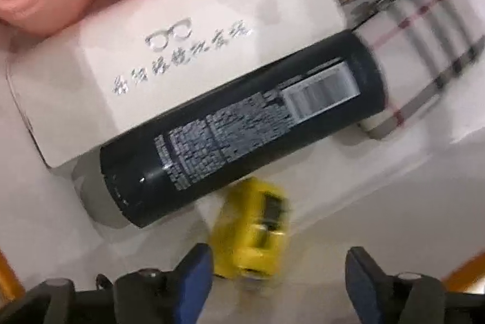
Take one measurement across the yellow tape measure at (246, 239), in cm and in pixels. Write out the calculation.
Real span: about 5.0 cm
Edge pixels: (237, 277), (262, 181)
Apparent span = sqrt((262 - 237)^2 + (277 - 181)^2) = 99 px
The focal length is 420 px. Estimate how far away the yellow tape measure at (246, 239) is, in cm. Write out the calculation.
Distance from the camera = focal length * real span / apparent span = 420 * 5.0 / 99 = 21.2 cm
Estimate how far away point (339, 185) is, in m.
0.250
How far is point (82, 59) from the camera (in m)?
0.176
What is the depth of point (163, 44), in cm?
18.5
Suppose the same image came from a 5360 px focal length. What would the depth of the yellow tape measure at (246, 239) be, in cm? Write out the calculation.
Distance from the camera = focal length * real span / apparent span = 5360 * 5.0 / 99 = 270.7 cm
